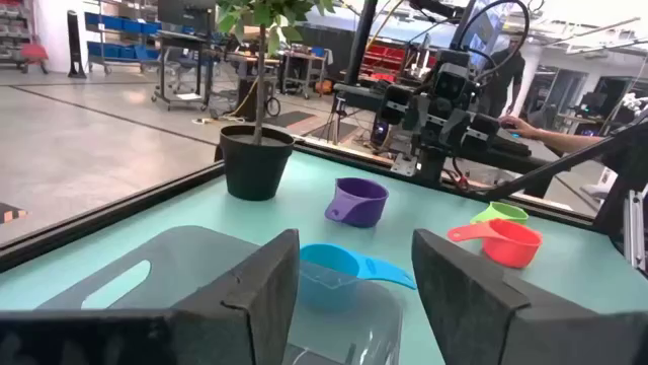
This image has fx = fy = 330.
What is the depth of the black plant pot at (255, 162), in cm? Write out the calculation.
Actual size ≈ 9.2 cm
Opposite edges: (224, 157), (284, 169)
Size in pixels = √((284 − 224)² + (169 − 157)²) = 61 px
Depth = focal length × actual size / size in pixels = 330 × 9.2 / 61 = 49.8 cm
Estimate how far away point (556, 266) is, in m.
0.503
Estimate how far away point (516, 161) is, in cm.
100.2
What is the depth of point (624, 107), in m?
4.006
